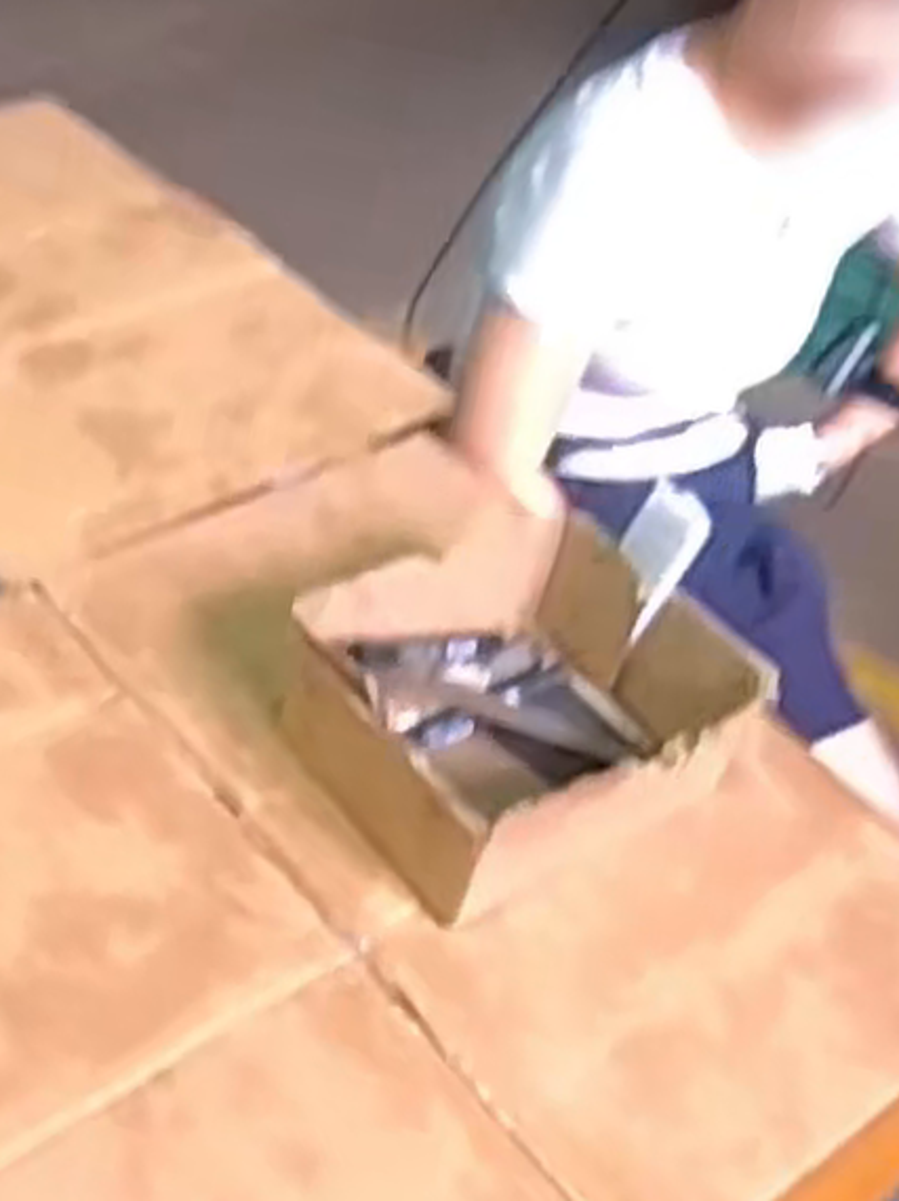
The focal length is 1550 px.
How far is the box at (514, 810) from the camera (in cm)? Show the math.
Endpoints: (325, 792), (690, 601)
Actual size ~ 22.2 cm
Size in the image = sqrt((690 - 325)**2 + (792 - 601)**2) = 412 px
Distance from the camera = focal length * actual size / size in the image = 1550 * 22.2 / 412 = 83.5 cm
